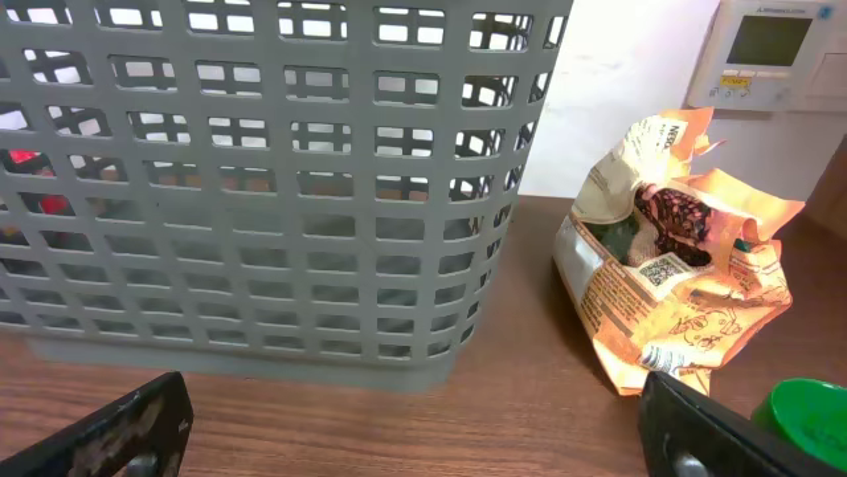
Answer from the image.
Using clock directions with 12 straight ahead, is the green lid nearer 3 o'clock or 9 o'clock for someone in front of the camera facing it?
9 o'clock
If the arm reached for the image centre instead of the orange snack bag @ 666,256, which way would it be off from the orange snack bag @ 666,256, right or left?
left
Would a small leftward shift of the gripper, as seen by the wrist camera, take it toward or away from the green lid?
away from
